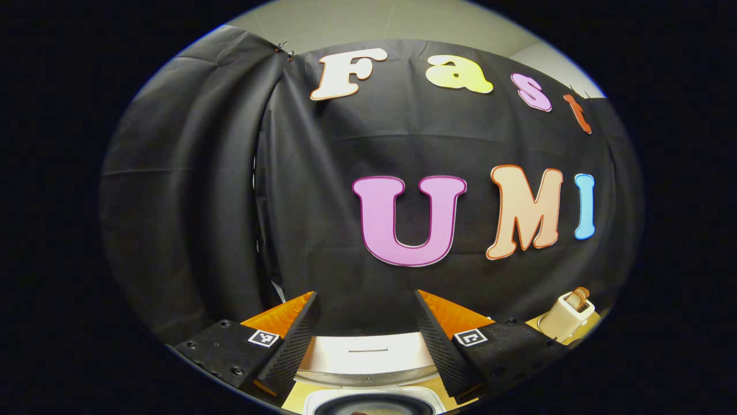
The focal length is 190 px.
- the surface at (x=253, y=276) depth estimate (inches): 16.9
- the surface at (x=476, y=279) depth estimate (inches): 19.6
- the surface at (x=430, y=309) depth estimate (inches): 4.3
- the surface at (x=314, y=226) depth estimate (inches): 21.3
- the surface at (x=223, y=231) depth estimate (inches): 15.1
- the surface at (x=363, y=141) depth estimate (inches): 21.2
